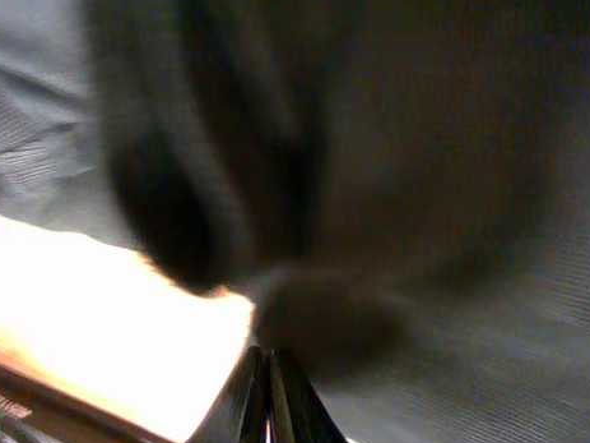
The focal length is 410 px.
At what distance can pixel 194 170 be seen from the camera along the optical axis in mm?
102

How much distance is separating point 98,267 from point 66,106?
81 millimetres

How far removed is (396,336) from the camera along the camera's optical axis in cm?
10.8

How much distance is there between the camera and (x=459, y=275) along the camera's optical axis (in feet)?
0.305

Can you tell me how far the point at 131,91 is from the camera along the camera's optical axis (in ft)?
0.323

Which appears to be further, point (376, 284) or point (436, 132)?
point (376, 284)

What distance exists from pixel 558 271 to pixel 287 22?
7.2cm

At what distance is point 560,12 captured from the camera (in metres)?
0.066

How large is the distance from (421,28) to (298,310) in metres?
0.074

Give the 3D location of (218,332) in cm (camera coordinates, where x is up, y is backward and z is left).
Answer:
(-4.3, -15.8, 3.0)

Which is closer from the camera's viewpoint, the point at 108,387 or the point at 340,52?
the point at 340,52

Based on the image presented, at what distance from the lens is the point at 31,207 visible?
13.1cm

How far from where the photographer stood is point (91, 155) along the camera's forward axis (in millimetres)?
112

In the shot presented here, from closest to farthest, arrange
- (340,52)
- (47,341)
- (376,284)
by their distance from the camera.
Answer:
(340,52)
(376,284)
(47,341)

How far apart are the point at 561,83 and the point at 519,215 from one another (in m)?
0.025

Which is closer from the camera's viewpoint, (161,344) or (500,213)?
(500,213)

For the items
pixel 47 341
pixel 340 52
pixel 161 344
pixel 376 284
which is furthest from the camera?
pixel 47 341

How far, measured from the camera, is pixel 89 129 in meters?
0.107

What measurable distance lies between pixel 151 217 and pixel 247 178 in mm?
38

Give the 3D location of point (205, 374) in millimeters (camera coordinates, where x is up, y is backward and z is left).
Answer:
(-67, -179, 39)

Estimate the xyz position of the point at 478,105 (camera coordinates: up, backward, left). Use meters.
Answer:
(0.021, -0.077, -0.033)

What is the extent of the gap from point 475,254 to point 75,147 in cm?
10.5

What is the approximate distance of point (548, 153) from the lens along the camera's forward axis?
3.00 inches
